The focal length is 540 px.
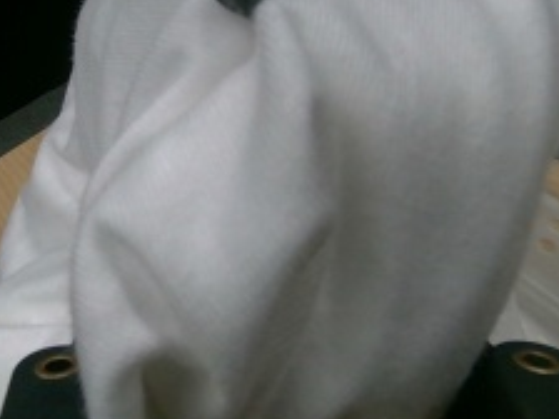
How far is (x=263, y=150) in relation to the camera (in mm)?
55

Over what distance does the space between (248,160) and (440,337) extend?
0.100 ft

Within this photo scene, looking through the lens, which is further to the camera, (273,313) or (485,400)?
(485,400)

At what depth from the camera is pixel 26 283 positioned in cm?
11.7

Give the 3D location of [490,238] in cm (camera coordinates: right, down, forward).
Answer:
(2.3, 0.3, 6.1)

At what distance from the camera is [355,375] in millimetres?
63

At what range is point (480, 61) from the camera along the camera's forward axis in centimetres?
5.8

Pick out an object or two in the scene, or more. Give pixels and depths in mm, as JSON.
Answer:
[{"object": "cloth", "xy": [313, 185], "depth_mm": 54}]

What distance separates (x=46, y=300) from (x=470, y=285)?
0.09m

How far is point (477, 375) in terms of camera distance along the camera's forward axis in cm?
7.9

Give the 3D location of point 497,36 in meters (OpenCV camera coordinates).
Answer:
(0.022, -0.018, 0.060)

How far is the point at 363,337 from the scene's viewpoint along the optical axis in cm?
6.2

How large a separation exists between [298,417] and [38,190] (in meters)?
0.10

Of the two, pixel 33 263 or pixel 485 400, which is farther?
pixel 33 263

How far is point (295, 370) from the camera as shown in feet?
0.20

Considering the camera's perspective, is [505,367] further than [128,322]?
Yes

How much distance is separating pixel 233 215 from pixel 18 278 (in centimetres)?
8.7

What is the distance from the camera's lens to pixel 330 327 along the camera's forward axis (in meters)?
0.06
